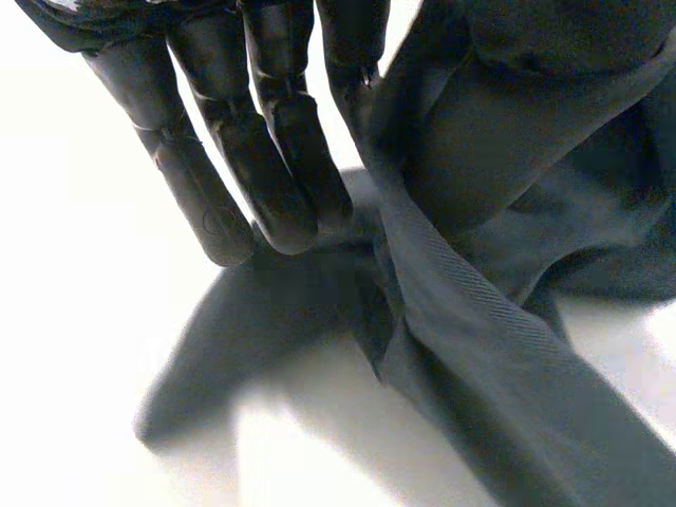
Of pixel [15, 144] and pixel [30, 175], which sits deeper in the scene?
Pixel [15, 144].
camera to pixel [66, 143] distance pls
About 523 mm.
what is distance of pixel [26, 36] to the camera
About 510 mm.
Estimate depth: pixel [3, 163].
About 451 mm.
